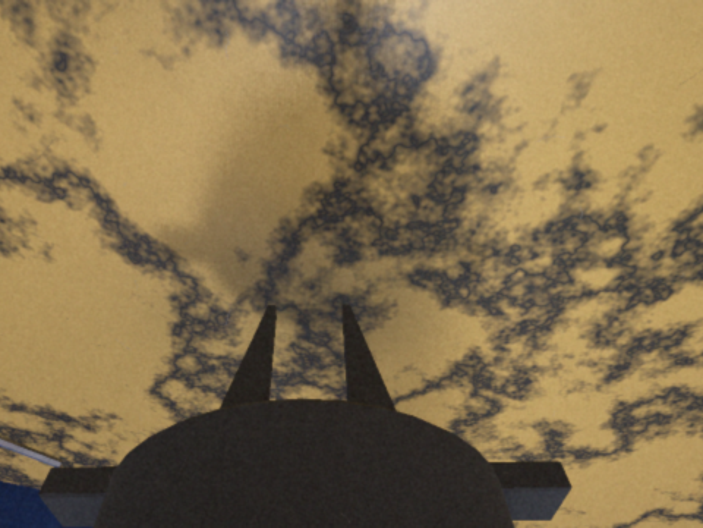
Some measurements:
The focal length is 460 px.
<question>Please give distance of the spot at pixel (596, 471) from the spot at pixel (639, 285). In cm, please. Number only.</question>
<answer>11.9</answer>
<question>Judging from the image, how far is the spot at pixel (283, 304) from the spot at pixel (498, 206)? In cm, please. Number only.</question>
<answer>7.7</answer>
<question>Between the spot at pixel (283, 304) and the spot at pixel (196, 109), which is further from where the shot was taken?</question>
<answer>spot at pixel (283, 304)</answer>
<question>How far is the spot at pixel (639, 285) from where the picture was taken? In cm, please. Number only.</question>
<answer>15.1</answer>
<question>I need to know if the spot at pixel (596, 471) is closer than 9.8 cm to the camera. True or false?</question>
<answer>false</answer>
